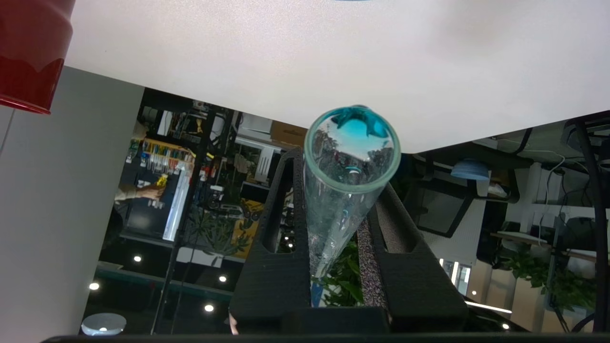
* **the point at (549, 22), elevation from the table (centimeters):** 0.0
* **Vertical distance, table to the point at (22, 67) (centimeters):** 7.0
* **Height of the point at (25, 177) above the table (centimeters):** 19.1
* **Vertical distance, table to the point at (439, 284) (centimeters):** 11.4
